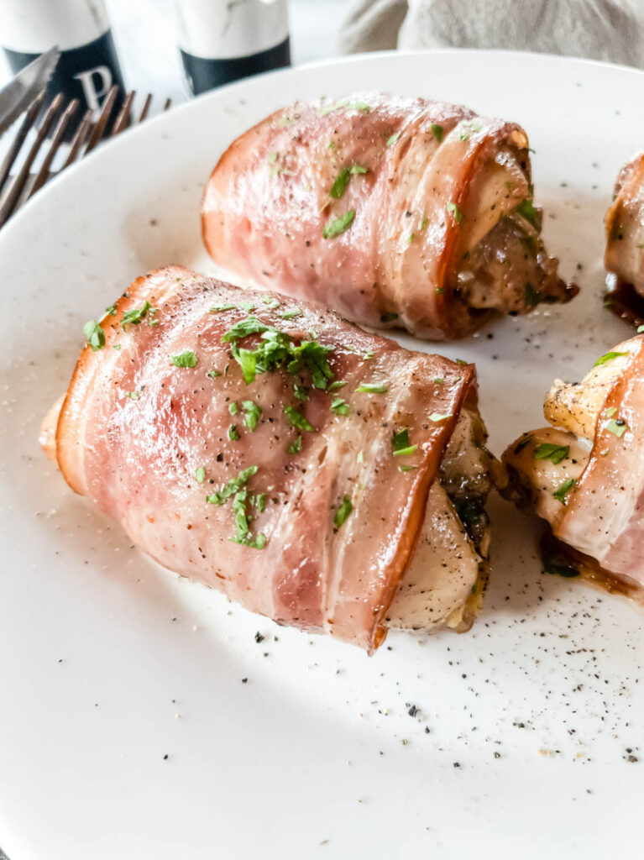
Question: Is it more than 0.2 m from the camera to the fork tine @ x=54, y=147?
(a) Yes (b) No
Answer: a

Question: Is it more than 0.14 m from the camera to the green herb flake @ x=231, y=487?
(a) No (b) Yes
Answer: b

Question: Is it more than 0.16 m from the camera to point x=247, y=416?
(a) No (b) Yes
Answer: b

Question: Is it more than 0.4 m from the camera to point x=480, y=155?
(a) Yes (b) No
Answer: b

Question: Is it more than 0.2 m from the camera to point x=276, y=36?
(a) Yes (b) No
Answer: a

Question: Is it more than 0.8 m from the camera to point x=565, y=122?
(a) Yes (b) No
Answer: b

